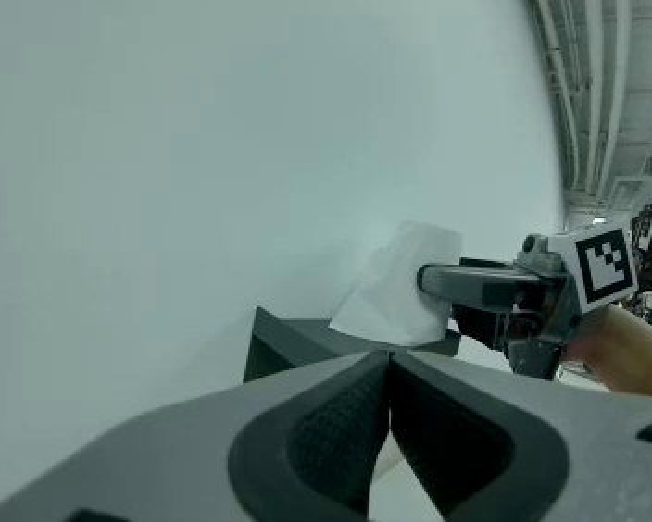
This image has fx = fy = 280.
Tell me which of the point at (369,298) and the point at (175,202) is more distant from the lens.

point at (369,298)

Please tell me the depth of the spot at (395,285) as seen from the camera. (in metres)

0.225

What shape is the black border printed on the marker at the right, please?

Roughly square

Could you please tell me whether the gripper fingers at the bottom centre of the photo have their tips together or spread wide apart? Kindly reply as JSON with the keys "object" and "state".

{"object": "gripper fingers at the bottom centre", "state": "tips together"}

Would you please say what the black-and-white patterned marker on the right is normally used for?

Visual tracking and locating by a camera

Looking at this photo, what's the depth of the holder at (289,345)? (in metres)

0.175

